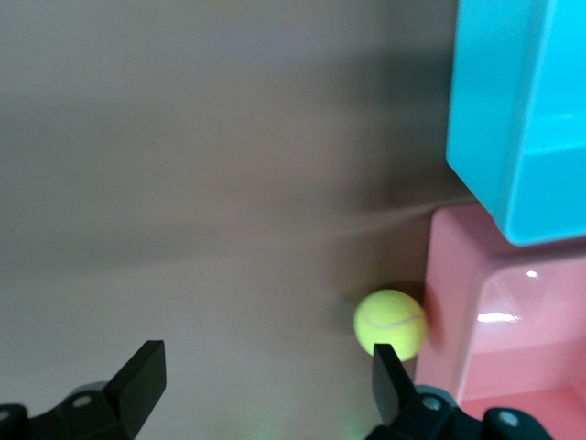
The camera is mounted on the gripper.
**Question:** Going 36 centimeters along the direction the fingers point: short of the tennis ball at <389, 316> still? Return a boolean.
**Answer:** false

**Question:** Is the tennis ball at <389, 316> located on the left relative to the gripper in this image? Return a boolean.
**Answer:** false

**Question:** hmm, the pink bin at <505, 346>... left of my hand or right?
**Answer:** right

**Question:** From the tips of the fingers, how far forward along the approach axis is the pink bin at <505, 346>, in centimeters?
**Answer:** approx. 24.4 centimeters

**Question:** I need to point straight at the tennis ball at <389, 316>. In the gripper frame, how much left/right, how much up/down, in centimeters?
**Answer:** right: 10.2 centimeters / down: 5.0 centimeters

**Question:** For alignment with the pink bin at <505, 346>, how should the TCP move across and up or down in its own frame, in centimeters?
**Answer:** right: 26.6 centimeters / down: 11.9 centimeters

